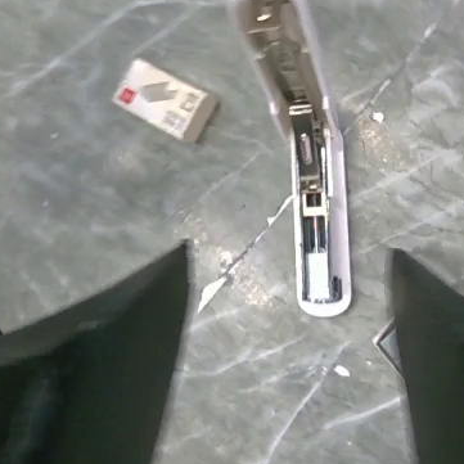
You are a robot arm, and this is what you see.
- axial distance tip to the small beige box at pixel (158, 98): 15.5 cm
- required lateral move for the small beige box: Left
